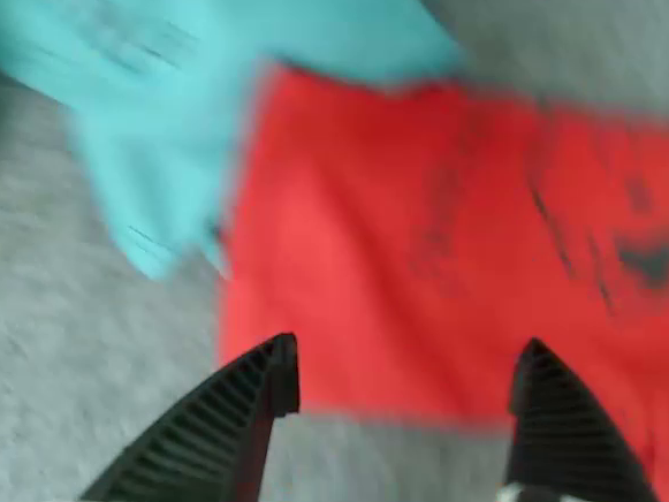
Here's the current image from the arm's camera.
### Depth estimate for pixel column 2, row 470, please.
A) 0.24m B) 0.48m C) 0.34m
A

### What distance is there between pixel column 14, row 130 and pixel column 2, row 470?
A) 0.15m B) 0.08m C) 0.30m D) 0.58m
A

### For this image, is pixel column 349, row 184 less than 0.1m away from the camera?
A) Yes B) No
B

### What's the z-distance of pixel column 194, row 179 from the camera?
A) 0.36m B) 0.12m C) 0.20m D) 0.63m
C

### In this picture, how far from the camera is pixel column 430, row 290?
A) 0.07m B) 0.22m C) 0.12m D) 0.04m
B

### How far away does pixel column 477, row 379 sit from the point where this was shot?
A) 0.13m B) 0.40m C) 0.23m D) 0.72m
C

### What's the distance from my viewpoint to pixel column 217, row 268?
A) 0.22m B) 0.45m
A

